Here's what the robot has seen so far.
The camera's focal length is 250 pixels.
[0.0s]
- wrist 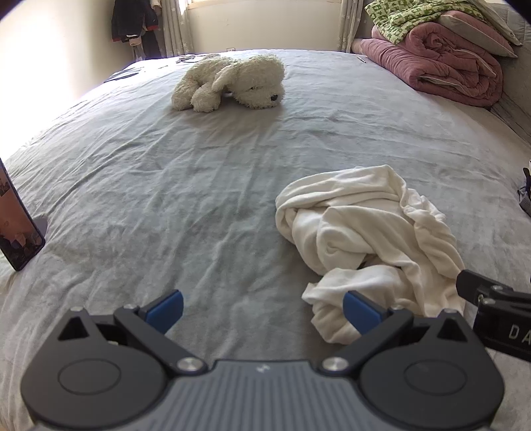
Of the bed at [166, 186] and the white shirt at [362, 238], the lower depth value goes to the white shirt.
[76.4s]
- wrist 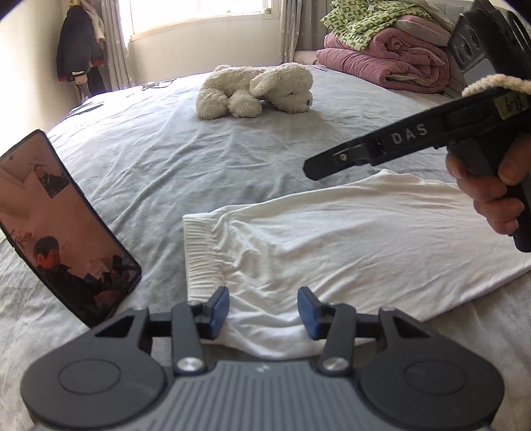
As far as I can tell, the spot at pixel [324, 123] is 45 centimetres from the camera.
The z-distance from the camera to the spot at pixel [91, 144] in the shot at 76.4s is 49 centimetres.
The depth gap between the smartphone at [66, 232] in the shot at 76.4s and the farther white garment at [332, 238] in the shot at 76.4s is 7 centimetres.
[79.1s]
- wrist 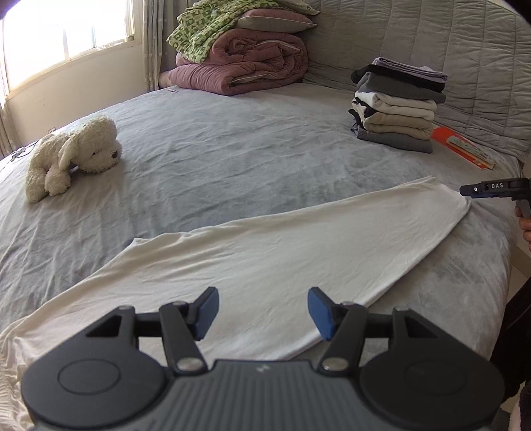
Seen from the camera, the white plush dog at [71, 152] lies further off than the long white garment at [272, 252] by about 11 centimetres.
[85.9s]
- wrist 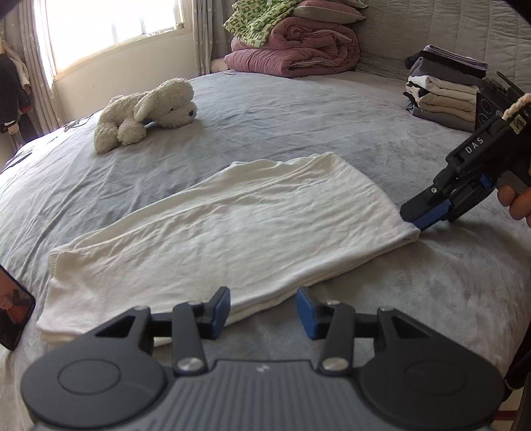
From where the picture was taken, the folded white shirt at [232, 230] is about 22 centimetres away.
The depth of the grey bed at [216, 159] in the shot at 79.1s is 44 centimetres.
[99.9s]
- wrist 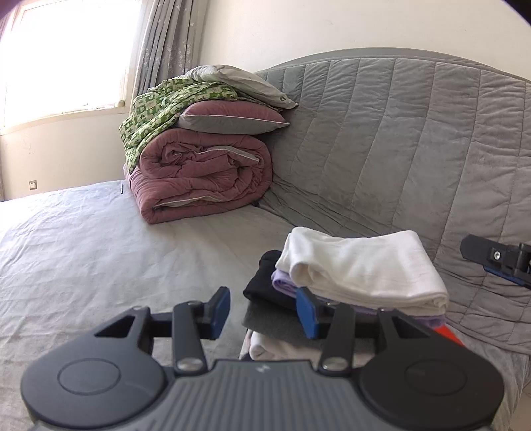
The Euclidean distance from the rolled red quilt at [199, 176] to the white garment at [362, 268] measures 71 centimetres.
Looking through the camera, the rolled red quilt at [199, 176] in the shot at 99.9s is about 82 centimetres away.
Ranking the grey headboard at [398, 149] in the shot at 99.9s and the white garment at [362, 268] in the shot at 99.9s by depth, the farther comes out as the grey headboard.
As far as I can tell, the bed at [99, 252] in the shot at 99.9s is 57 centimetres from the camera.
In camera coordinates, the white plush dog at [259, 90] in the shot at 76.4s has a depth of 46 centimetres.
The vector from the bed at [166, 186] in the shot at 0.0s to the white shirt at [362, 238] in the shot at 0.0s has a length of 25 centimetres.
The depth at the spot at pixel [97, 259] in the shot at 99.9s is 54 centimetres.
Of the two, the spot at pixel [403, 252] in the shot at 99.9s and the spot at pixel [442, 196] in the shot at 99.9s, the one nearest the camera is the spot at pixel [403, 252] in the shot at 99.9s.
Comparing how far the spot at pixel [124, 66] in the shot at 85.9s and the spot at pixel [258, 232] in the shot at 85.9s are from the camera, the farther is the spot at pixel [124, 66] in the shot at 85.9s.
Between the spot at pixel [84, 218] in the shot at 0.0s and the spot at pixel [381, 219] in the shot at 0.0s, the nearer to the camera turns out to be the spot at pixel [381, 219] in the shot at 0.0s.
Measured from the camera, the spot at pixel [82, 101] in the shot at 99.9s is 164 centimetres away.
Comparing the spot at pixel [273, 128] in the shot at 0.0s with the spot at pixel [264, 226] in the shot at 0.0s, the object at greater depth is the spot at pixel [273, 128] in the shot at 0.0s.
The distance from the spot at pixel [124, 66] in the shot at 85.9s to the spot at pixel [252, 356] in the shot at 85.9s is 260 centimetres.
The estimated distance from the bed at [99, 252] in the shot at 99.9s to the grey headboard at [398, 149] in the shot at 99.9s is 84 centimetres.
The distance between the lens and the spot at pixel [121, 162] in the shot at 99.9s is 194 centimetres.
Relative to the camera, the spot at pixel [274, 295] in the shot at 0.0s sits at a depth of 21 centimetres.
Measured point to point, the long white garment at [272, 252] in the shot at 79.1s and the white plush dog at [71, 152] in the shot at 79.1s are 45 centimetres apart.
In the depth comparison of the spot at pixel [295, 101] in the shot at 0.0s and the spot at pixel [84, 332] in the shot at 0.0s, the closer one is the spot at pixel [84, 332] in the shot at 0.0s.
